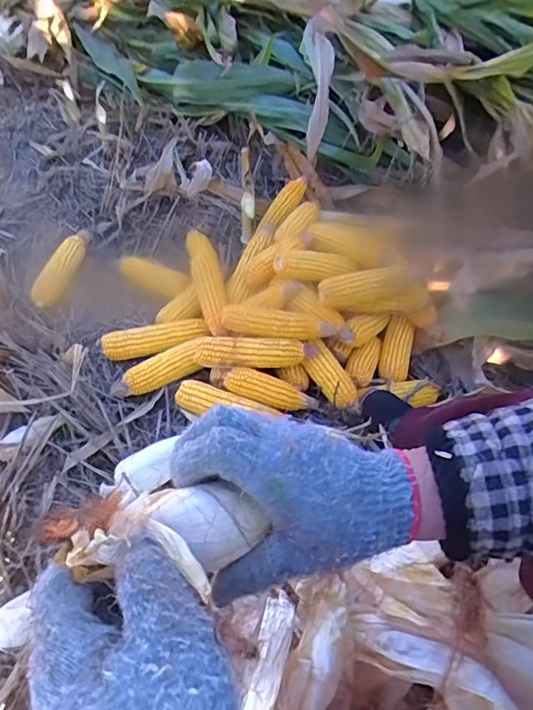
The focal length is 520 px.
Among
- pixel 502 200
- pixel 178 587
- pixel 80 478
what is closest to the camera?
pixel 178 587

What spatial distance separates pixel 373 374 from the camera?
990 millimetres

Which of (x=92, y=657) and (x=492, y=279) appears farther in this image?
(x=492, y=279)

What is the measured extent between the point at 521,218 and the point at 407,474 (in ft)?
3.457

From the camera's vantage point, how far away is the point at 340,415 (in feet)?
2.952

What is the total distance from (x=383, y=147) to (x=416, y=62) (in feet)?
0.769

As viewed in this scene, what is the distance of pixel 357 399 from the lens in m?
0.914

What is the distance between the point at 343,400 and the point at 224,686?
2.312 ft

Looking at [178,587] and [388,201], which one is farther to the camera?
[388,201]

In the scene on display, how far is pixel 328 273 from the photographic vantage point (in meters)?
1.007

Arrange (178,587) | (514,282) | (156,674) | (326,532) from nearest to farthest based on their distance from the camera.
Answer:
(156,674), (178,587), (326,532), (514,282)

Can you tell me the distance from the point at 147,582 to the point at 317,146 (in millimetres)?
1257

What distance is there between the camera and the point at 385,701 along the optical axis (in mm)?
565

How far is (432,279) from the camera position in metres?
1.061

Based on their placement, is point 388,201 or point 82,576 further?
point 388,201

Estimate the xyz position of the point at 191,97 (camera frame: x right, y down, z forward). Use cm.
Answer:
(-22.8, -78.3, 155.9)

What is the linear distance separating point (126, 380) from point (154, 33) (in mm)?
1568

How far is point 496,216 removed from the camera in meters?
1.226

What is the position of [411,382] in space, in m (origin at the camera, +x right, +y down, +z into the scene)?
(0.271, 0.052, 0.969)

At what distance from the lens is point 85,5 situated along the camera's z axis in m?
1.883

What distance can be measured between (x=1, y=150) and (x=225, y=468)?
64.68 inches

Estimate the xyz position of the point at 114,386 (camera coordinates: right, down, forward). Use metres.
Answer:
(-0.285, 0.060, 0.960)

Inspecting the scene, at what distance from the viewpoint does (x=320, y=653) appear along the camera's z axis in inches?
20.27
